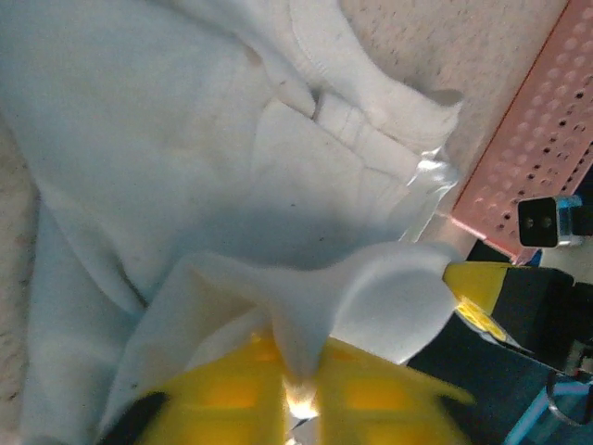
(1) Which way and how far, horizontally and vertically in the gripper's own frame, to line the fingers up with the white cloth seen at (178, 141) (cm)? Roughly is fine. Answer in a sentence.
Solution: It's 4 cm left and 4 cm up in the gripper's frame.
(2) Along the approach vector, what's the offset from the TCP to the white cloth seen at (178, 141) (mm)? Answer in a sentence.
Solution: To be level with the white cloth seen at (178, 141), the gripper must still advance 53 mm.
